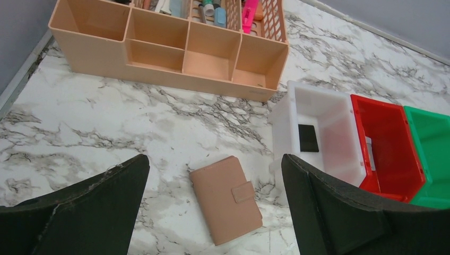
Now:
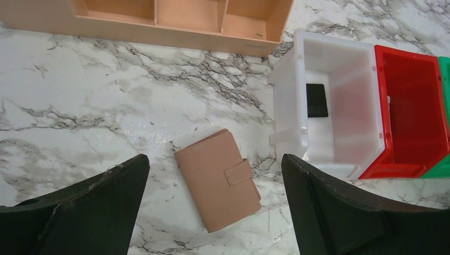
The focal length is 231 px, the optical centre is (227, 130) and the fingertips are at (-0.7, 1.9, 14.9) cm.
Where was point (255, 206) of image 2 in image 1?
[258, 223]
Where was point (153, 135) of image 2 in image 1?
[172, 158]
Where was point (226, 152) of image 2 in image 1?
[233, 173]
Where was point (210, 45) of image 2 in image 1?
[221, 90]
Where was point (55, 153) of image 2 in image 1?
[93, 166]
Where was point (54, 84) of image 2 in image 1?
[99, 113]
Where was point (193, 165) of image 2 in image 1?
[204, 183]
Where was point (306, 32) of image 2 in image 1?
[297, 83]
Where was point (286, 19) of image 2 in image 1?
[281, 73]
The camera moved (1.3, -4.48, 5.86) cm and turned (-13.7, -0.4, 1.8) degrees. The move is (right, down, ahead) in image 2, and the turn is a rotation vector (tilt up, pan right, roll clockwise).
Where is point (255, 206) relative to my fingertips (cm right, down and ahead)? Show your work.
In image 1: (258, 223)
Lens distortion: small
Corrected for the turn = (258, 223) rotated by (13.7, 0.4, -1.8) degrees = (260, 163)
Parallax in y = 163 - 206 = -43 px
Pixels from centre = 163 - 130 = 33 px
Depth = (focal length * move down - pixels from centre * move ahead) / parallax = (231 * (-4.48) - 33 * 5.86) / (-43) = (-1034.88 - 193.38) / (-43) = -1228.26 / (-43) = 28.6 cm
Right of the camera ~ 3.5 cm
Down from the camera ~ 9.6 cm
From the fingertips = (right, down, depth) - fingertips = (3.5, 9.6, 28.6) - (-0.7, 1.9, 14.9) = (4.2, 7.7, 13.7) cm
Between the fingers? no
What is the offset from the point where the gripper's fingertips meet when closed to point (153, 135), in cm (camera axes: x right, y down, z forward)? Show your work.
In image 1: (172, 158)
Lens distortion: small
Corrected for the turn = (172, 158) rotated by (13.7, 0.4, -1.8) degrees = (174, 104)
Parallax in y = 104 - 135 = -31 px
Pixels from centre = 104 - 130 = -26 px
Depth = (focal length * move down - pixels from centre * move ahead) / parallax = (231 * (-4.48) - (-26) * 5.86) / (-31) = (-1034.88 - (-152.36)) / (-31) = -882.52 / (-31) = 28.5 cm
Right of the camera ~ -9.3 cm
Down from the camera ~ 0.7 cm
From the fingertips = (right, down, depth) - fingertips = (-9.3, 0.7, 28.5) - (-0.7, 1.9, 14.9) = (-8.6, -1.2, 13.6) cm
Between the fingers? no
